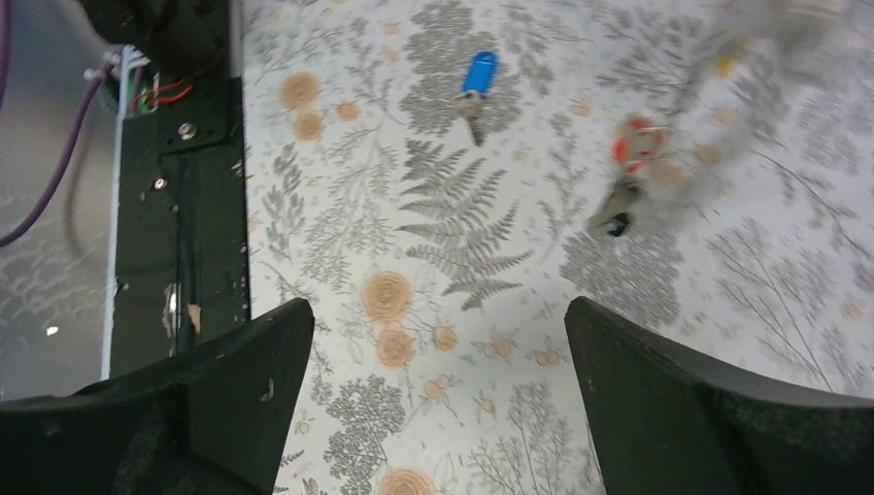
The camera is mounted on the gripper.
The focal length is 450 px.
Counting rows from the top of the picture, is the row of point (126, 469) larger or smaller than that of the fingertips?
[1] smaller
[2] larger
[2] larger
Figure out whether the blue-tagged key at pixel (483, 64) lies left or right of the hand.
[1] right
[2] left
[1] right
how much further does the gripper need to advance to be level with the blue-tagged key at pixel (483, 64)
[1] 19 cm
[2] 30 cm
[2] 30 cm
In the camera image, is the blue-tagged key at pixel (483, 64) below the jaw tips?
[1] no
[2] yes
[1] no
